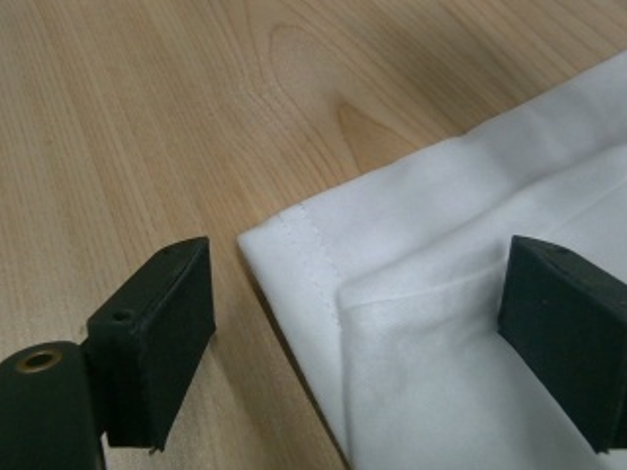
Prompt: Looking at this photo, what's the depth of the spot at pixel (243, 73)?
Response: About 14.4 centimetres

Prompt: Looking at this photo, what's the depth of the spot at pixel (600, 134)?
Response: About 12.7 centimetres

Prompt: Looking at this photo, what's the depth of the spot at pixel (118, 179)?
Response: About 12.9 centimetres

Prompt: Looking at this photo, what's the depth of the spot at pixel (594, 157)?
Response: About 12.4 centimetres

Prompt: Looking at this photo, what's the depth of the spot at pixel (508, 77)?
Response: About 13.8 centimetres

